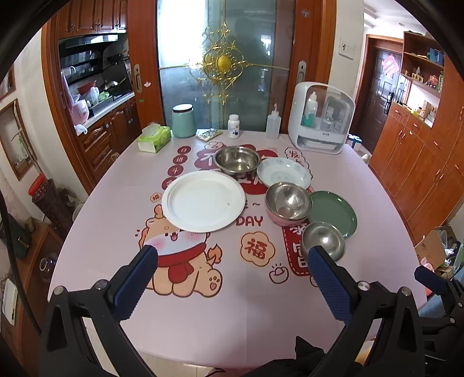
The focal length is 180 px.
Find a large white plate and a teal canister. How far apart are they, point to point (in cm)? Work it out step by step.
Large white plate: at (202, 202), depth ≈ 49.3 cm
Teal canister: at (184, 127), depth ≈ 73.2 cm
Offset across the image ≈ 34.5 cm
Depth offset = 73.2 − 49.3 = 23.9 cm
Total distance = √(offset across the image² + depth offset²) = √(34.5² + 23.9²) = 42.0 cm
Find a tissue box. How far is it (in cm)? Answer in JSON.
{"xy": [152, 143], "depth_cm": 64.4}
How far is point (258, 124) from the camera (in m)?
0.852
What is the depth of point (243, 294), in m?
0.322
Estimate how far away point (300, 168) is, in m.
0.584
